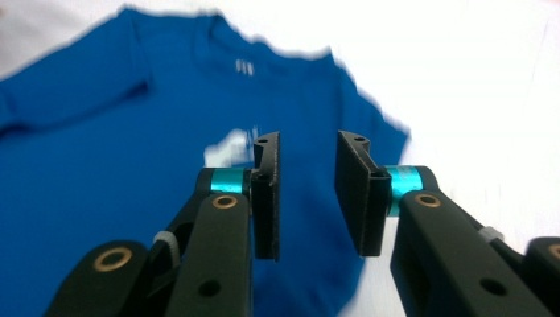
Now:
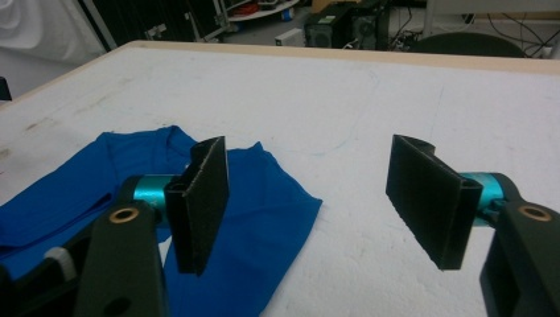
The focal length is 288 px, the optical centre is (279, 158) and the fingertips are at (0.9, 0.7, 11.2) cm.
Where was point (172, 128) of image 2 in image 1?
[215, 19]
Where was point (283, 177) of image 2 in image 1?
[362, 100]
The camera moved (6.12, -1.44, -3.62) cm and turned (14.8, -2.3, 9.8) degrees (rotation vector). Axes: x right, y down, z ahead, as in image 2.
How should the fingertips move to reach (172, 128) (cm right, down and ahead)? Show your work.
Same point in image 1: (215, 19)
Lens distortion: small
Without the rotation = (215, 19) rotated by (-14.8, 2.3, -9.8) degrees = (217, 113)
Disparity in x = 217 − 172 = 45 px
Pixels from centre = 217 − 279 = -62 px
Depth = (focal length × move right − pixels from centre × move ahead) / disparity = (288 × 6.12 − (-62) × (-3.62)) / 45 = (1762.56 − 224.44) / 45 = 1538.12 / 45 = 34.2 cm
Right of the camera = (x − centre x) × depth / focal length = (172 − 279) × 34.2 / 288 = -12.7 cm
Down from the camera = (y − centre y) × depth / focal length = (128 − 158) × 34.2 / 288 = -3.6 cm
Offset = (right, down, depth) − fingertips = (-12.7, -3.6, 34.2) − (0.9, 0.7, 11.2) = (-13.6, -4.3, 23.0) cm
Between the fingers? no
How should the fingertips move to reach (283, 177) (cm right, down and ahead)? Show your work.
Same point in image 1: (362, 100)
Lens distortion: small
Without the rotation = (362, 100) rotated by (-14.8, 2.3, -9.8) degrees = (368, 161)
Disparity in x = 368 − 283 = 85 px
Pixels from centre = 368 − 279 = 89 px
Depth = (focal length × move right − pixels from centre × move ahead) / disparity = (288 × 6.12 − 89 × (-3.62)) / 85 = (1762.56 − (-322.18)) / 85 = 2084.74 / 85 = 24.5 cm
Right of the camera = (x − centre x) × depth / focal length = (283 − 279) × 24.5 / 288 = 0.3 cm
Down from the camera = (y − centre y) × depth / focal length = (177 − 158) × 24.5 / 288 = 1.6 cm
Offset = (right, down, depth) − fingertips = (0.3, 1.6, 24.5) − (0.9, 0.7, 11.2) = (-0.6, 0.9, 13.3) cm
Between the fingers? no
